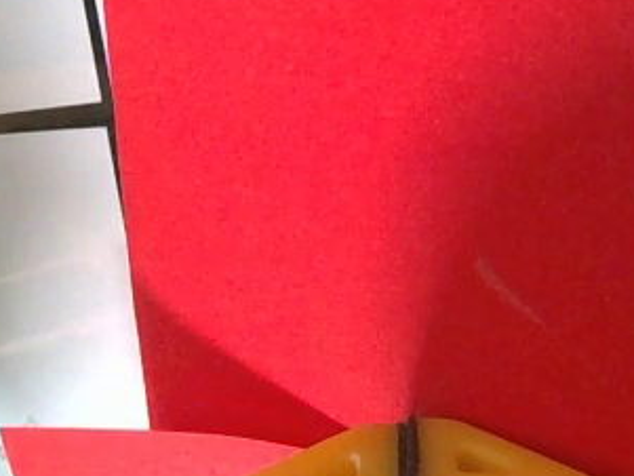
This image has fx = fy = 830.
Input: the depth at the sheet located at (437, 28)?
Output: ~7.9 centimetres
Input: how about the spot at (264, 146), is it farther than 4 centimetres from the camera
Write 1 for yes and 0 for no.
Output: 1
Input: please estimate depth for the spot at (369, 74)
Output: ~8.7 centimetres
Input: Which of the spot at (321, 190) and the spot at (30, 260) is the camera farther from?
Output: The spot at (30, 260)
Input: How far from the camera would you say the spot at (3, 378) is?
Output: ~20.3 centimetres
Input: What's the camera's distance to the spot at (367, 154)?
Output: ~9.0 centimetres
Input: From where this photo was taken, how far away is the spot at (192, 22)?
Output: ~10.9 centimetres
